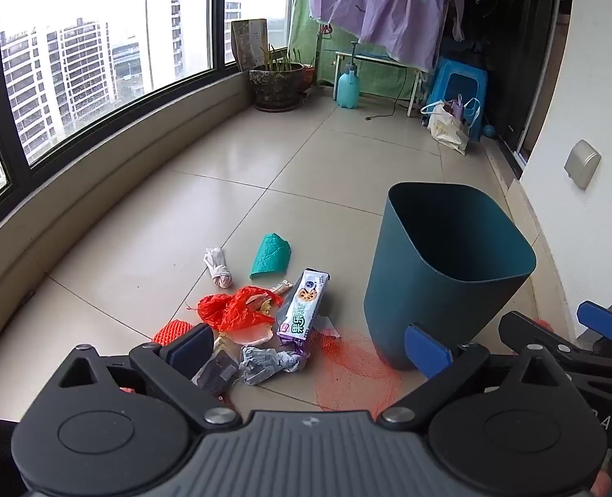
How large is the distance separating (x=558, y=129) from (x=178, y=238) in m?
1.289

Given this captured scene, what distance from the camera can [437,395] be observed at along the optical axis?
0.065 meters

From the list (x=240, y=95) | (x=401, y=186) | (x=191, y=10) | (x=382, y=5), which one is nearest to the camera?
(x=401, y=186)

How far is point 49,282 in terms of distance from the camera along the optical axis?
0.670 m

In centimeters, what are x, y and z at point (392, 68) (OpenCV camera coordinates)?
(57.0, -120.7, 172.6)

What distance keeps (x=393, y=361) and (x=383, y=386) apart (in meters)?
0.055

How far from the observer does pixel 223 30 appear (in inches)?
49.65

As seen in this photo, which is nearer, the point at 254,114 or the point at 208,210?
the point at 208,210

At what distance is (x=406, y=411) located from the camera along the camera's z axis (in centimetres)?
5.9

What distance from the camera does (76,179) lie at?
747mm

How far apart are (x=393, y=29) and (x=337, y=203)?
114.2 centimetres

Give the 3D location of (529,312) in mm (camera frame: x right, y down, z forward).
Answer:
(636, 179, 686)

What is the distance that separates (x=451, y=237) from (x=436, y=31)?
4.565 ft

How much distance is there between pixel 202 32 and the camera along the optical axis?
119.5cm

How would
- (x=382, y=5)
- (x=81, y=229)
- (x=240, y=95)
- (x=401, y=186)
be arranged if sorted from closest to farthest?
(x=401, y=186)
(x=81, y=229)
(x=382, y=5)
(x=240, y=95)

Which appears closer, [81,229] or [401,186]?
[401,186]

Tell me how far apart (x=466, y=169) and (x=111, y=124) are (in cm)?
151.0

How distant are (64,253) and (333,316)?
0.850 metres

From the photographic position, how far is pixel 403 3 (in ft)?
3.840

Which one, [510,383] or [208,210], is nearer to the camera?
[510,383]

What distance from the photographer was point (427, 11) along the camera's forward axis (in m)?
1.175

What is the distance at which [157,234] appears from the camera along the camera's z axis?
2.745ft

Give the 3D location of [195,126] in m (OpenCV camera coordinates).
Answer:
(-0.519, -0.571, 1.287)
